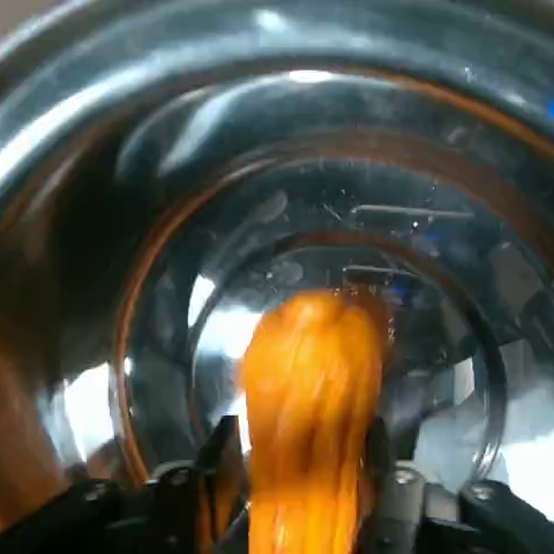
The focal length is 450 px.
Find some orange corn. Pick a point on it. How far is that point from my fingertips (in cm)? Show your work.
Where the fingertips would meet: at (303, 435), depth ≈ 15.6 cm
Orange corn: at (304, 381), depth ≈ 12.9 cm
Ahead = object depth − fingertip depth = 12.9 − 15.6 = -2.7 cm
Right of the fingertips ≈ 0.2 cm
Down from the fingertips ≈ -2.5 cm
Total distance = √(ahead² + right² + down²) = √((-2.7)² + 0.2² + (-2.5)²) = 3.7 cm
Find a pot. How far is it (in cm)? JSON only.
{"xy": [511, 174], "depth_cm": 17.3}
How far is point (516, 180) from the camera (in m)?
0.174
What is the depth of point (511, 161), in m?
0.169
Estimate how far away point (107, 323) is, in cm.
19.8
